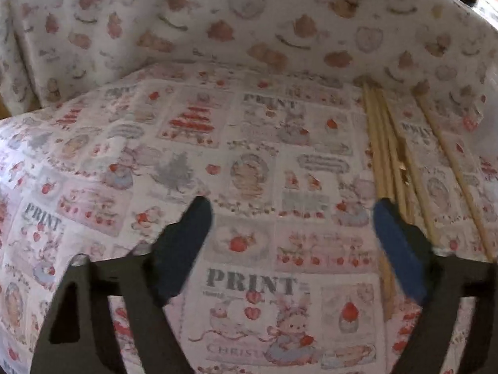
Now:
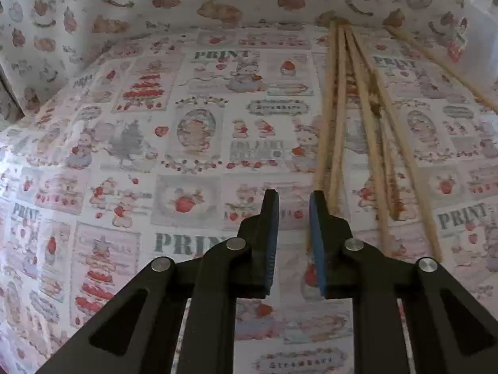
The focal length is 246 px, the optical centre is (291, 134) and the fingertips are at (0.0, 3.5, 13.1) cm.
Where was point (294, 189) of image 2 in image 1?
[337, 239]
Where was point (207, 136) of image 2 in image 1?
[260, 183]
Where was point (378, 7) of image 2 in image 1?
[410, 76]
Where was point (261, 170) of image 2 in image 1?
[310, 220]
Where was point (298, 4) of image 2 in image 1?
[343, 63]
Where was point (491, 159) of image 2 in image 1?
[490, 222]
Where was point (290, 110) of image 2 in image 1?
[334, 168]
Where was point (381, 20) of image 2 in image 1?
[409, 87]
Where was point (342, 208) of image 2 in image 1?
[374, 258]
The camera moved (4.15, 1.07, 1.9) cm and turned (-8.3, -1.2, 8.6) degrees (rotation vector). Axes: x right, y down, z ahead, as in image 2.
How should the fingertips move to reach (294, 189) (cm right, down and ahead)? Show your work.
Same point in image 1: (337, 239)
Lens distortion: too large to triangulate
Estimated depth ≈ 14.2 cm
Right of the camera = (x − centre x) × depth / focal length = (294 − 291) × 14.2 / 246 = 0.2 cm
Down from the camera = (y − centre y) × depth / focal length = (189 − 134) × 14.2 / 246 = 3.2 cm
From the fingertips = (right, down, depth) − fingertips = (0.2, 3.2, 14.2) − (0.0, 3.5, 13.1) = (0.2, -0.3, 1.1) cm
Would the fingertips close on that exact spot? maybe
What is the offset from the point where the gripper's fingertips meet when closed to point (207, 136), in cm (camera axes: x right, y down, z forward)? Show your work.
Same point in image 1: (260, 183)
Lens distortion: small
Corrected for the turn = (260, 183) rotated by (8.3, 1.2, -8.6) degrees = (271, 150)
Shift in x = 271 − 207 = 64 px
Pixels from centre = 271 − 291 = -20 px
Depth = (focal length × move right − pixels from centre × move ahead) / shift = (246 × 4.15 − (-20) × 1.9) / 64 = (1020.9 − (-38)) / 64 = 1058.9 / 64 = 16.5 cm
Right of the camera ≈ -5.9 cm
Down from the camera ≈ 0.2 cm
From the fingertips = (right, down, depth) − fingertips = (-5.9, 0.2, 16.5) − (0.0, 3.5, 13.1) = (-5.9, -3.3, 3.4) cm
Would the fingertips close on that exact spot? no
